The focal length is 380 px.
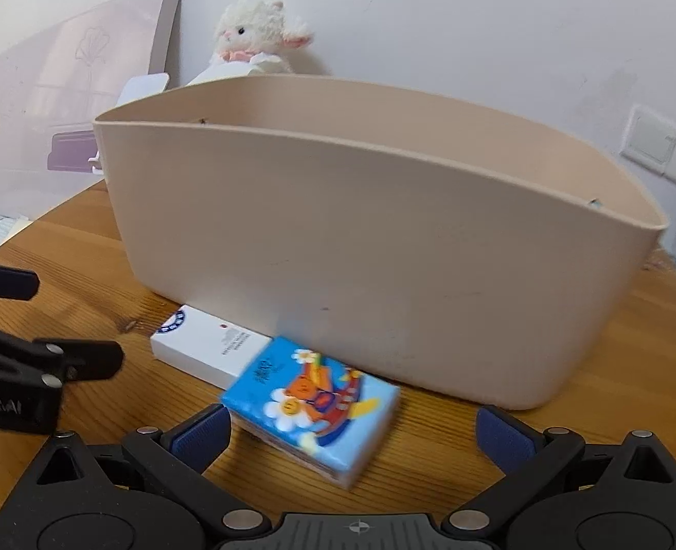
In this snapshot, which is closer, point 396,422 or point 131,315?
point 396,422

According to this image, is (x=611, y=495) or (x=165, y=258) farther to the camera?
(x=165, y=258)

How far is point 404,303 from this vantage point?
0.148 metres

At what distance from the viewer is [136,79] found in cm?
34.4

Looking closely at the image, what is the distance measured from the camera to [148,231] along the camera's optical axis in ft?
0.615

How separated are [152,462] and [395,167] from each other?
10.4cm

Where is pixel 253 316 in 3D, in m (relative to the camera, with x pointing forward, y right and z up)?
(0.188, -0.042, -0.020)

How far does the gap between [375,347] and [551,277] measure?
82mm

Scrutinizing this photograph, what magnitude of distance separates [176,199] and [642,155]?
0.628 meters

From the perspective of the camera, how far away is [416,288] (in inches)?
5.57

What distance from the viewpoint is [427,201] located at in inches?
4.68

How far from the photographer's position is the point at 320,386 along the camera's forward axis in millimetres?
160

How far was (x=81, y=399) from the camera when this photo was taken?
16.4cm

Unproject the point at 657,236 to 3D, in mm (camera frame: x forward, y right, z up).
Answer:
(103, 113, 18)

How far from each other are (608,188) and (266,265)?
0.661 feet

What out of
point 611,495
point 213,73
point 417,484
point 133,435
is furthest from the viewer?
point 213,73

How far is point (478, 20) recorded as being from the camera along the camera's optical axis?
44.5 cm

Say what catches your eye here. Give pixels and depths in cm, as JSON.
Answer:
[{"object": "wall socket", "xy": [665, 143], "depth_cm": 41.0}, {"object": "blue cartoon tissue pack", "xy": [313, 404], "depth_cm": 15.2}, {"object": "white box", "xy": [207, 347], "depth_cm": 18.3}]
